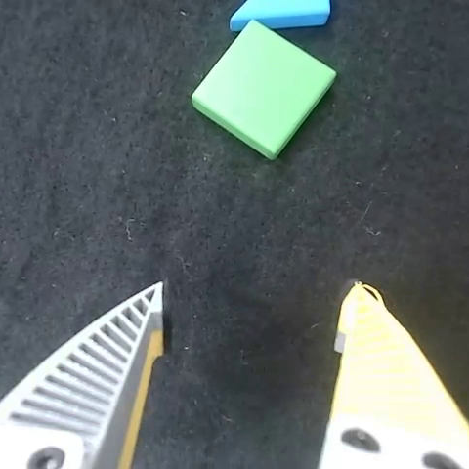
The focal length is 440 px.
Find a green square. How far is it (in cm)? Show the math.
Pixel: (265, 85)
Endpoints: (230, 131), (295, 46)
Size in pixels = √((295 - 230)² + (131 - 46)²) = 107 px
Actual size ≈ 3.6 cm
Depth = focal length × actual size / size in pixels = 440 × 3.6 / 107 = 14.8 cm
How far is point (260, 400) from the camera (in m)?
0.143
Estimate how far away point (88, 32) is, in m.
0.170
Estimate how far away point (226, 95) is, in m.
0.152
